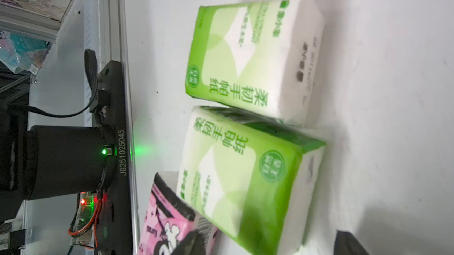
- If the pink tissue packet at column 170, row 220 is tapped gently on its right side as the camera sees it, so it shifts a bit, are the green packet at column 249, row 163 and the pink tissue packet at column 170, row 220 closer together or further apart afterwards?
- Further apart.
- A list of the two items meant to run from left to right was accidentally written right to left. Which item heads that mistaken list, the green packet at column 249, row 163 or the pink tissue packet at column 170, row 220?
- The green packet.
